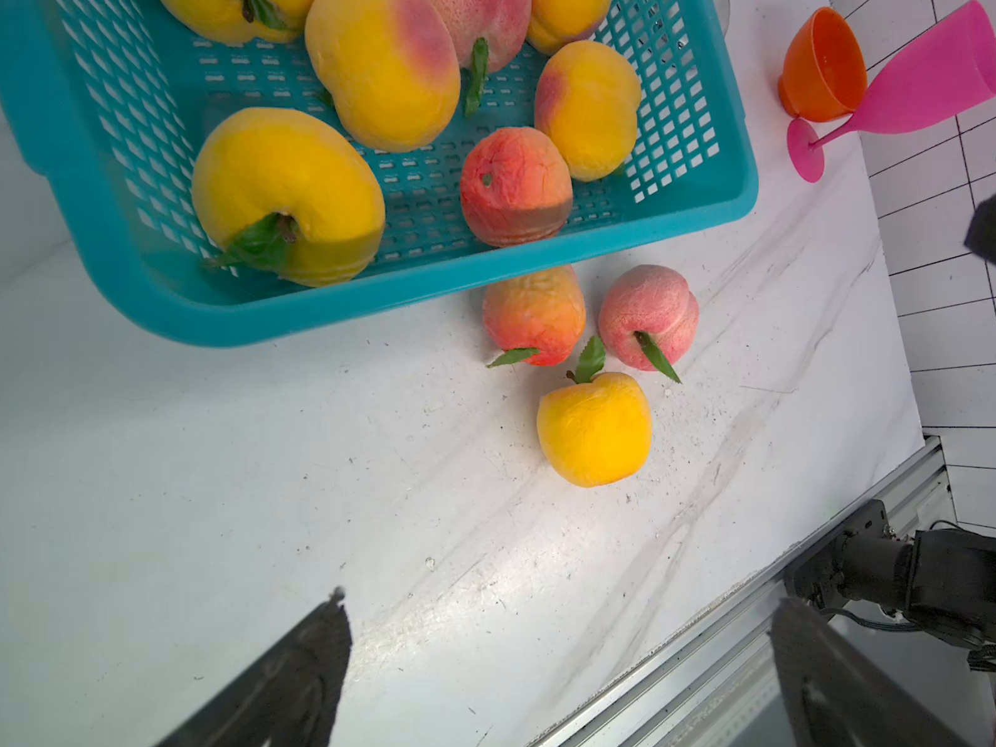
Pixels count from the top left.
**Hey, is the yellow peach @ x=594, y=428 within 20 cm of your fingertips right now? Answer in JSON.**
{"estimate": true}

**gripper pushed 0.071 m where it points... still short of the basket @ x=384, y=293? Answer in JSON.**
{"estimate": true}

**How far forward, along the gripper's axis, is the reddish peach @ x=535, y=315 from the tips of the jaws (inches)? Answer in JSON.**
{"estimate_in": 6.9}

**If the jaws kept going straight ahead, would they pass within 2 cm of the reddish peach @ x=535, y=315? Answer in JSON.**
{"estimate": true}

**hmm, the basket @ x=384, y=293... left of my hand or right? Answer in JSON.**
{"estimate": "left"}

